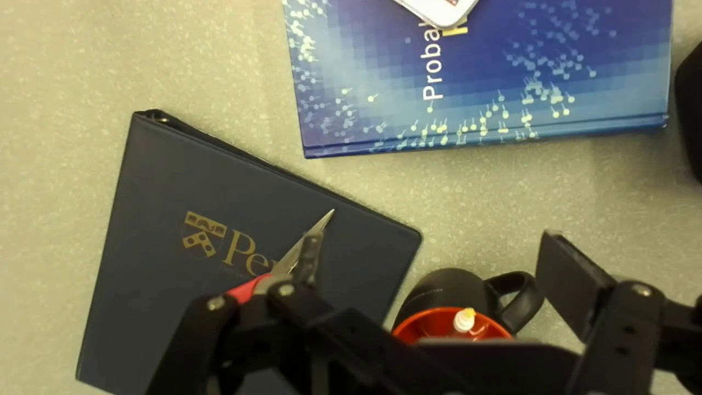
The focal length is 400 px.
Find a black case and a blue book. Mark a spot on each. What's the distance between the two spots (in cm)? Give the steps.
Black case: at (213, 210), depth ≈ 34.0 cm
Blue book: at (549, 67), depth ≈ 25.0 cm
Offset across the image ≈ 25.7 cm
Depth offset = 34.0 − 25.0 = 9.0 cm
Total distance = √(offset across the image² + depth offset²) = √(25.7² + 9.0²) = 27.2 cm
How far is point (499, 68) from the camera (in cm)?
25.6
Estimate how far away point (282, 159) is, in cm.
34.3
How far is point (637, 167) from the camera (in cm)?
28.4
